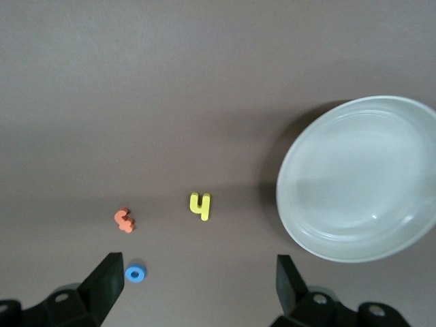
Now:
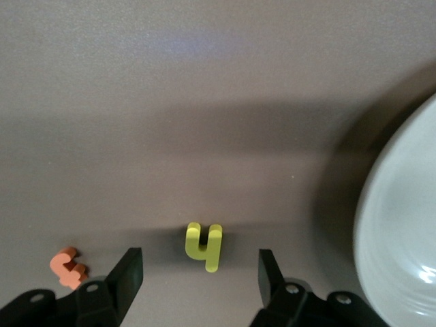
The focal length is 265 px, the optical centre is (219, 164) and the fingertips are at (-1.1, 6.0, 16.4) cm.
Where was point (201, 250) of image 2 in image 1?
[198, 207]
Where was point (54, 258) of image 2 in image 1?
[117, 213]
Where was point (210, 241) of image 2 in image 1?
[203, 202]
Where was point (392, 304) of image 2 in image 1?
[309, 240]
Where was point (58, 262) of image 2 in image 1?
[119, 216]
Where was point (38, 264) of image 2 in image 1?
[108, 217]
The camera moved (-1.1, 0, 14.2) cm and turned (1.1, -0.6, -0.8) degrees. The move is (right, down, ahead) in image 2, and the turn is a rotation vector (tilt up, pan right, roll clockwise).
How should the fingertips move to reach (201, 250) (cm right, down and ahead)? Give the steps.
Match in image 1: (198, 207)
Lens distortion: small
Corrected for the turn = (198, 207) rotated by (-1.1, 0.6, 0.8) degrees = (200, 212)
Disparity in y = 212 - 250 = -38 px
Pixels from centre = 212 - 164 = 48 px
Depth = (focal length · move down - pixels from centre · move ahead) / disparity = (265 · 0 - 48 · 14.2) / (-38) = (0 - 681.6) / (-38) = -681.6 / (-38) = 17.9 cm
Right of the camera = (x - centre x) · depth / focal length = (201 - 219) · 17.9 / 265 = -1.2 cm
Down from the camera = (y - centre y) · depth / focal length = (250 - 164) · 17.9 / 265 = 5.8 cm
From the fingertips = (right, down, depth) - fingertips = (-1.2, 5.8, 17.9) - (-1.1, 6.0, 16.4) = (-0.1, -0.2, 1.5) cm
Between the fingers? no
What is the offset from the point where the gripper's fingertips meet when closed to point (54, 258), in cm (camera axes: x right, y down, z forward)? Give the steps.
Match in image 1: (117, 213)
Lens distortion: small
Corrected for the turn = (117, 213) rotated by (-1.1, 0.6, 0.8) degrees = (119, 217)
Disparity in x = 119 - 54 = 65 px
Pixels from centre = 119 - 219 = -100 px
Depth = (focal length · move right - pixels from centre · move ahead) / disparity = (265 · (-1.1) - (-100) · 14.2) / 65 = (-291.5 - (-1420)) / 65 = 1128.5 / 65 = 17.4 cm
Right of the camera ≈ -11.0 cm
Down from the camera ≈ 6.3 cm
From the fingertips = (right, down, depth) - fingertips = (-11.0, 6.3, 17.4) - (-1.1, 6.0, 16.4) = (-9.9, 0.3, 1.0) cm
Between the fingers? no
